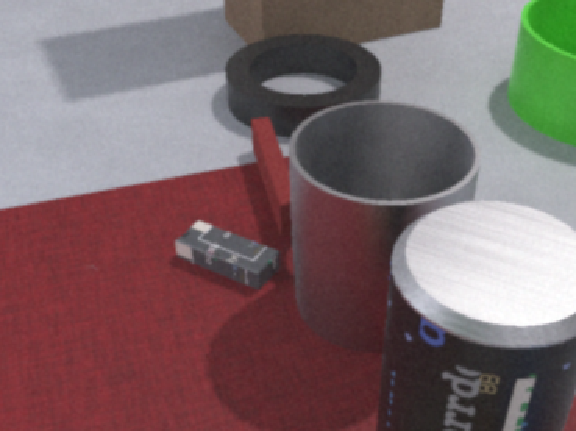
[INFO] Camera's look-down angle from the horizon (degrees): 37
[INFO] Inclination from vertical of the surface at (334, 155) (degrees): 1
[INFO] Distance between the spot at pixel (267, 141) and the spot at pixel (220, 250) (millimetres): 94
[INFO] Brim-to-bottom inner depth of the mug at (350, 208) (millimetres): 88
